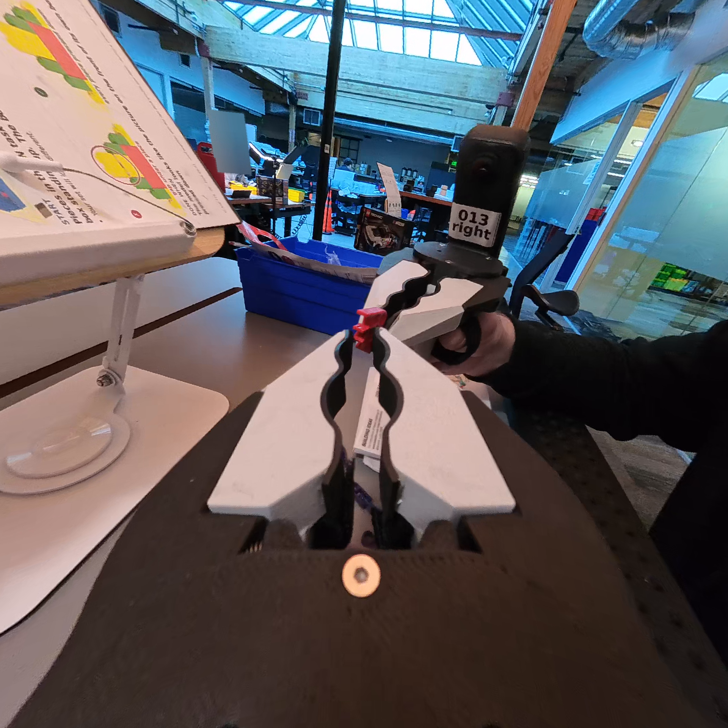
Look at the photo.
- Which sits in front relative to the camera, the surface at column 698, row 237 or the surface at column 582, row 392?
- the surface at column 582, row 392
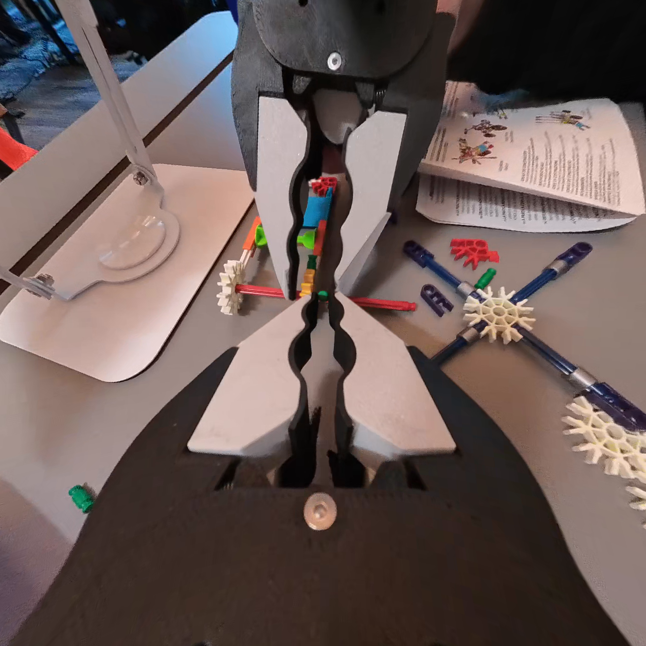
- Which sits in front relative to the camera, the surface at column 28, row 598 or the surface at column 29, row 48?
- the surface at column 28, row 598
